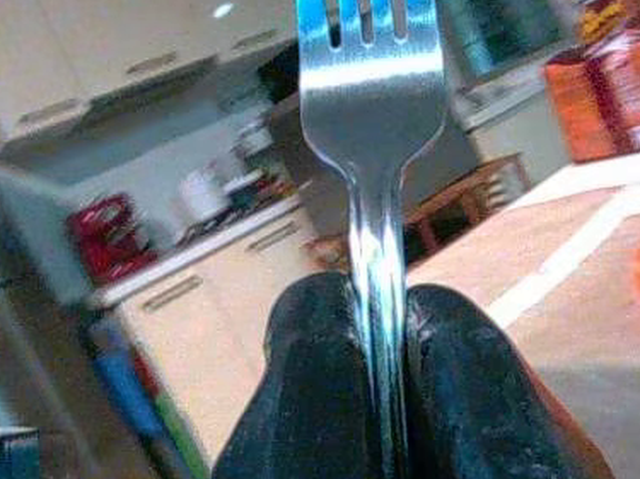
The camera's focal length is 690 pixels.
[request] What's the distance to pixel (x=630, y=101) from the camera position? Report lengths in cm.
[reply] approximately 65.5 cm
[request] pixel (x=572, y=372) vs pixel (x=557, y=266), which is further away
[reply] pixel (x=557, y=266)
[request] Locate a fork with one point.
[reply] (x=374, y=98)
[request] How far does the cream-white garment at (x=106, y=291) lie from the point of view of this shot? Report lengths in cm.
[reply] cream-white garment not found
